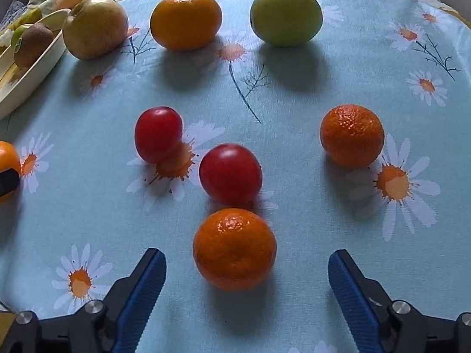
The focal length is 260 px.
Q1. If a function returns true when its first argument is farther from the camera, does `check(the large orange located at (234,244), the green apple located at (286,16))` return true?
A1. No.

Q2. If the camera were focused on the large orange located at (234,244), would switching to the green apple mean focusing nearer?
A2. No.

